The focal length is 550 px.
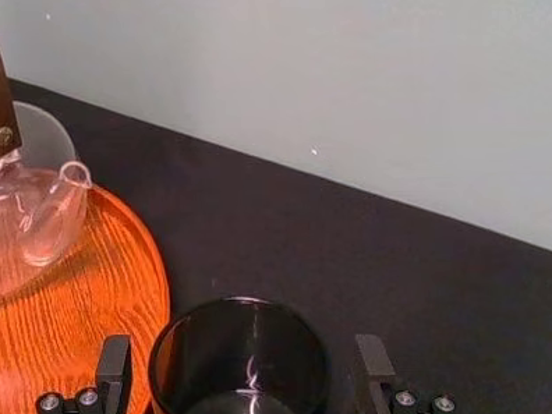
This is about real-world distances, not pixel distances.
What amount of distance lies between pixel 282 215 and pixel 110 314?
0.140m

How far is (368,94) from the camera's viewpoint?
1.250ft

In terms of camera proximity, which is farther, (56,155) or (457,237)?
(457,237)

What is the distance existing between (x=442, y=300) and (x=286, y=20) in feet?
0.702

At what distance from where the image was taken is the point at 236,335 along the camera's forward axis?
0.786 feet

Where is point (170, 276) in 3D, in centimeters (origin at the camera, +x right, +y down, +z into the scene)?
(-6.4, 4.2, 32.9)

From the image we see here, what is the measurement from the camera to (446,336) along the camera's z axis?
11.72 inches

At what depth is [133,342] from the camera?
28.2 centimetres

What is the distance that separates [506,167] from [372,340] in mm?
223

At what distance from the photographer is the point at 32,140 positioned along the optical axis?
11.47 inches

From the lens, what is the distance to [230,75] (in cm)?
43.6

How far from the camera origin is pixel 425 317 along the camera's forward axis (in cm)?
30.9

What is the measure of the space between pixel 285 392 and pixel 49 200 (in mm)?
146

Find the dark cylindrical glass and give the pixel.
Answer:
(240, 382)

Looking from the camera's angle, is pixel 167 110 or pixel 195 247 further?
pixel 167 110

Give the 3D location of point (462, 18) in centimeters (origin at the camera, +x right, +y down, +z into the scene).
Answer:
(10.8, -11.0, 32.6)

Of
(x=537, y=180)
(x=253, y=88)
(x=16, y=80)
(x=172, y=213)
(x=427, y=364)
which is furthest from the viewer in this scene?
(x=16, y=80)

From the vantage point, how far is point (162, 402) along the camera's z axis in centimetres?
18.8
